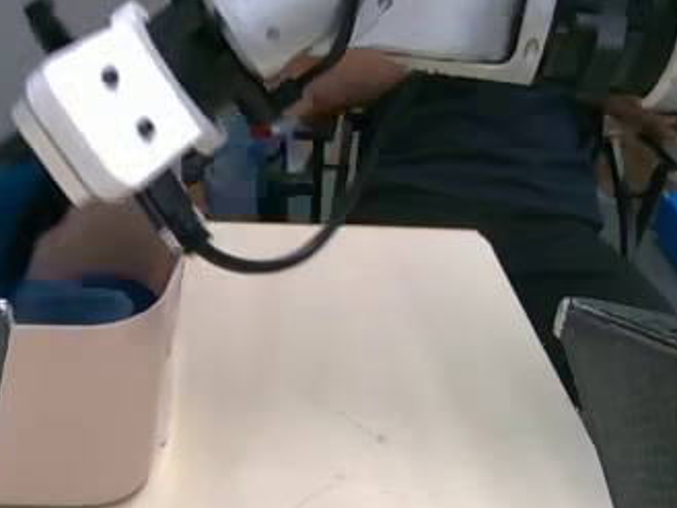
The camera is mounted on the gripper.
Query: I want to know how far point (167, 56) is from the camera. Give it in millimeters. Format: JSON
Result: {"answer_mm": 266}
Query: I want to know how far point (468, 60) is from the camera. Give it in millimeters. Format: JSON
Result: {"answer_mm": 296}
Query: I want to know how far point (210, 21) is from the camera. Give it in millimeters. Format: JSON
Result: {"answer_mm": 269}
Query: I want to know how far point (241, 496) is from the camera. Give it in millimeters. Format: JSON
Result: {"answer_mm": 347}
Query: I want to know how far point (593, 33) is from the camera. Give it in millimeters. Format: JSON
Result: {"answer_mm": 289}
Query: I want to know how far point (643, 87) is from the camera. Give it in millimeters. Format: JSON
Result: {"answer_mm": 300}
